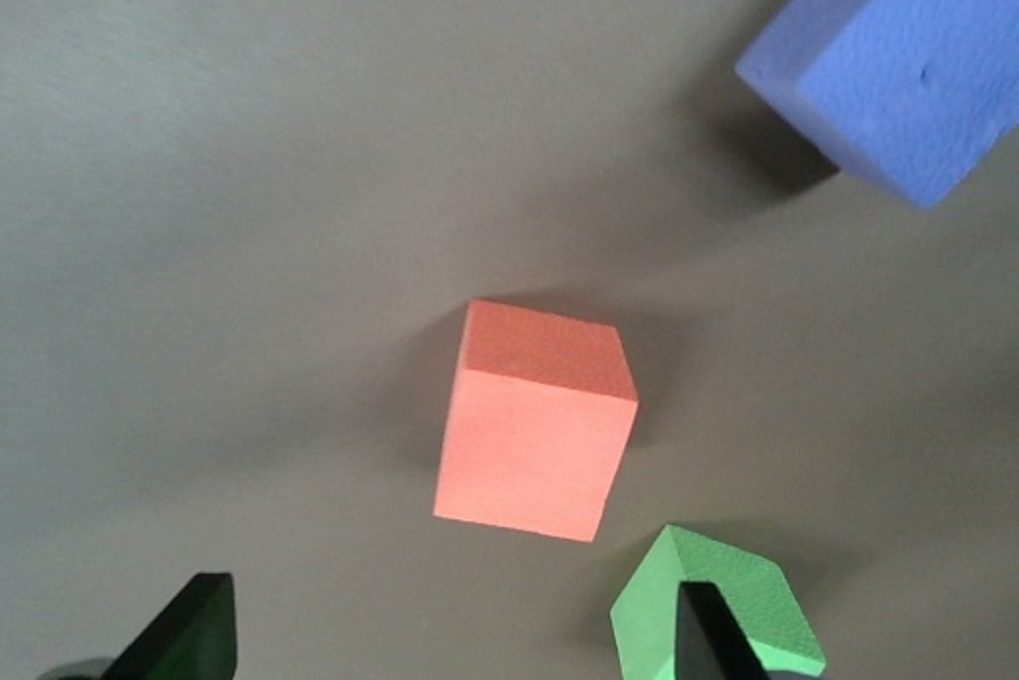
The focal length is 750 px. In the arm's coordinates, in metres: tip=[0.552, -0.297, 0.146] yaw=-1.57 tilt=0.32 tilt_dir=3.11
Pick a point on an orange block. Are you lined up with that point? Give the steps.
Orange block: at (537, 419)
Where the gripper would land: (474, 406)
Offset right in the image ≈ 0.021 m
Offset up in the image ≈ -0.005 m
Image right, in the arm's axes = (cos(yaw), sin(yaw)) = (cos(-1.57), sin(-1.57)) = (0.001, -1.000)
Image up, in the arm's axes = (-sin(yaw), cos(yaw)) = (1.000, 0.001)
Move = offset right × image right + offset up × image up = 0.021 × (0.001, -1.000) + (-0.005) × (1.000, 0.001) = (-0.005, -0.021) m
New position = tip + move = (0.552, -0.297) + (-0.005, -0.021) = (0.547, -0.318) m
Length of the move = √((-0.005)² + (-0.021)²) = 0.022 m
Lined up (within 0.02 m)? 0.022 ≥ 0.02, so no
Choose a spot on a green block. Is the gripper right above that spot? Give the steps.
Green block: at (651, 622)
Where the gripper would land: (474, 406)
Offset right in the image ≈ 0.072 m
Offset up in the image ≈ -0.124 m
Image right, in the arm's axes = (cos(yaw), sin(yaw)) = (cos(-1.57), sin(-1.57)) = (0.001, -1.000)
Image up, in the arm's axes = (-sin(yaw), cos(yaw)) = (1.000, 0.001)
Move = offset right × image right + offset up × image up = 0.072 × (0.001, -1.000) + (-0.124) × (1.000, 0.001) = (-0.124, -0.072) m
New position = tip + move = (0.552, -0.297) + (-0.124, -0.072) = (0.428, -0.369) m
Length of the move = √((-0.124)² + (-0.072)²) = 0.143 m
Lined up (within 0.02 m)? 0.143 ≥ 0.02, so no
